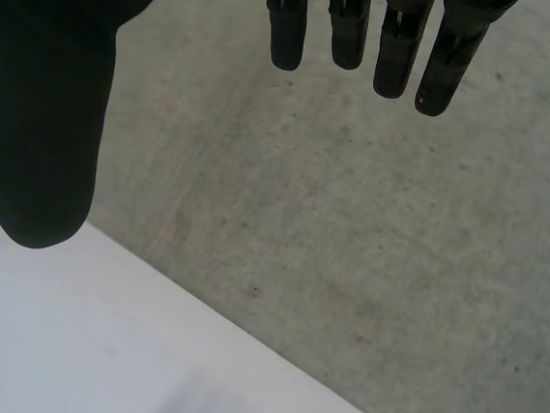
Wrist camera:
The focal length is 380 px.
What's the z-distance of point (x=192, y=156) from the camera?
That's 27.9 in.
Compute the norm of the vector from point (x=192, y=156) to point (x=332, y=90).
~11.0 in
What is the distance between the camera and point (x=130, y=355)?
Maybe 19.0 in.
Please compare point (x=10, y=379) and point (x=186, y=353) and say which is nearer to the camera.
Point (x=10, y=379) is the nearer one.
Find the distance between point (x=51, y=325) and the camera.
I'd say 17.8 in.
I'm wondering how far point (x=186, y=353) is from point (x=130, y=355).
The distance is about 3.5 in.
